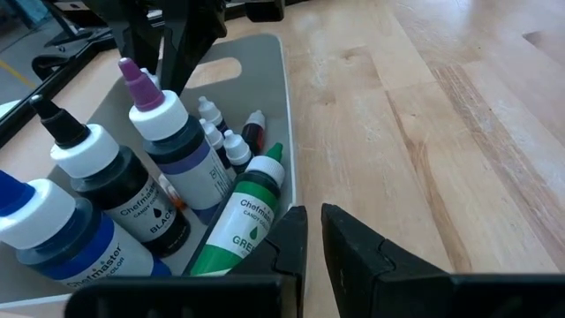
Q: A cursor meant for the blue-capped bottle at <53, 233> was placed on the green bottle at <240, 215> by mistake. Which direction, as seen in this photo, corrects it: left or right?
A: left
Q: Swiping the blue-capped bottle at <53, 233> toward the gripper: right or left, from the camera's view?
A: right
